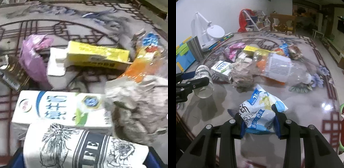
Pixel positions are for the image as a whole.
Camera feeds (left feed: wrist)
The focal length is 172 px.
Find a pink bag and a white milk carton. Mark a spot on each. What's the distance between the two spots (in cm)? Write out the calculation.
Pink bag: pixel (34, 59), depth ≈ 20.5 cm
White milk carton: pixel (59, 110), depth ≈ 18.9 cm
Offset across the image ≈ 7.2 cm
Depth offset = 20.5 − 18.9 = 1.6 cm
Total distance = √(offset across the image² + depth offset²) = √(7.2² + 1.6²) = 7.4 cm
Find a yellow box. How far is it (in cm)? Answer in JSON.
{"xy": [98, 57], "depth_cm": 27.1}
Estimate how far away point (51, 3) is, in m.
0.582
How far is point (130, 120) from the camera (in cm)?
17.3
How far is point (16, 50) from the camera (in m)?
0.334
